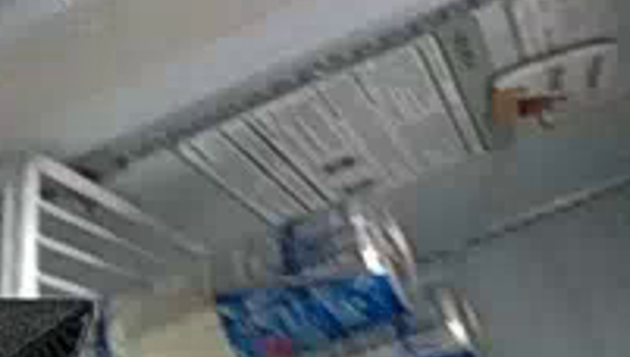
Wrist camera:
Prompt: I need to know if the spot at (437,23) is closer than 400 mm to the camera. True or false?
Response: True

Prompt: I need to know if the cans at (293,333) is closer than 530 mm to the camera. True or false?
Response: True

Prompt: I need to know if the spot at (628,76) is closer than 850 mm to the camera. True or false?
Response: True

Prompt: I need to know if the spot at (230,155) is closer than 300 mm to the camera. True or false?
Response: False

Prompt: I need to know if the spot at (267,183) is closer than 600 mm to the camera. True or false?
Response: True

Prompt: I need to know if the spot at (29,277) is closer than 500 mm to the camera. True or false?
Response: True

